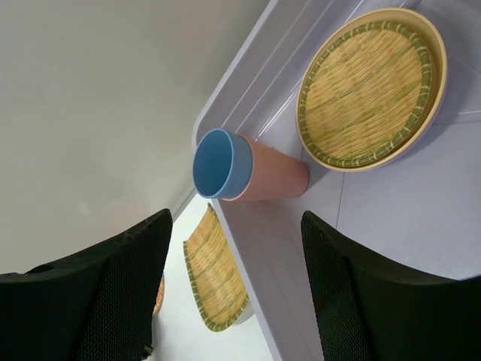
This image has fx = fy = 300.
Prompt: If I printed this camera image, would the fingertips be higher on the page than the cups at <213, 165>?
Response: No.

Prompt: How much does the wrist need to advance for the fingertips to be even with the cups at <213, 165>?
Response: About 190 millimeters.

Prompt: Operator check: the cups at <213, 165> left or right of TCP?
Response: Confirmed: left.

